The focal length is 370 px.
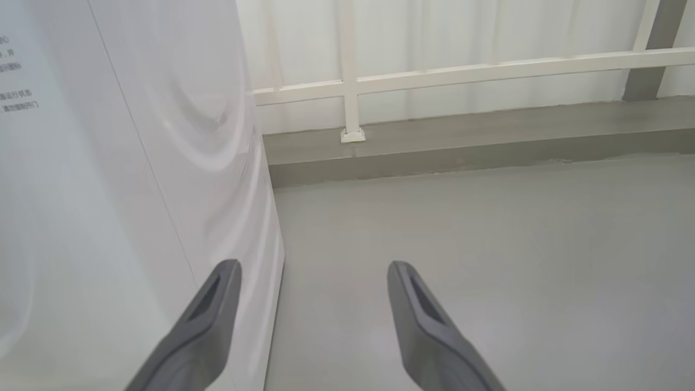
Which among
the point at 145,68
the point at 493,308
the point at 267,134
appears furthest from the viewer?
the point at 267,134

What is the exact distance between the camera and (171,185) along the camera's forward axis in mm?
302

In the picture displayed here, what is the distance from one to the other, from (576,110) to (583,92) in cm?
7.0

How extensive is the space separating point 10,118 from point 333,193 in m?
0.881

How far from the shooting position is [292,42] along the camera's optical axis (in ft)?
3.600

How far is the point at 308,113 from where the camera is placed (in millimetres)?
1230

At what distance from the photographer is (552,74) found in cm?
117.0

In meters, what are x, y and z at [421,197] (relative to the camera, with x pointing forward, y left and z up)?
(1.014, -0.194, -0.007)

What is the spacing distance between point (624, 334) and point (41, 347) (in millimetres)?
777

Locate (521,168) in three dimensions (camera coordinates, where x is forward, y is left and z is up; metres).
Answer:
(1.110, -0.481, 0.071)

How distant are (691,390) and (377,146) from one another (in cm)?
83.9

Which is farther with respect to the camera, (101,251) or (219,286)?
(101,251)

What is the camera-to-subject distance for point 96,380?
0.309 m

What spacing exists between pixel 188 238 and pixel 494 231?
0.717 metres

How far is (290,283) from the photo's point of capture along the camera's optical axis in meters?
0.743

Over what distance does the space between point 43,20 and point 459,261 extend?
74.5 centimetres

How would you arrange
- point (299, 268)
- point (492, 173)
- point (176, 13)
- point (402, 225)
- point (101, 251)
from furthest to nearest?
1. point (492, 173)
2. point (402, 225)
3. point (299, 268)
4. point (176, 13)
5. point (101, 251)

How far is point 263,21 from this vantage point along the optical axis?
106.6 cm

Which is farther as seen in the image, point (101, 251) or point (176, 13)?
point (176, 13)

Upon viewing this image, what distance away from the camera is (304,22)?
42.38 inches

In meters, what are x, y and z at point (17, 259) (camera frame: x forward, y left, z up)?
(0.260, 0.260, -0.049)

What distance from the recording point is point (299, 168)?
108.9cm
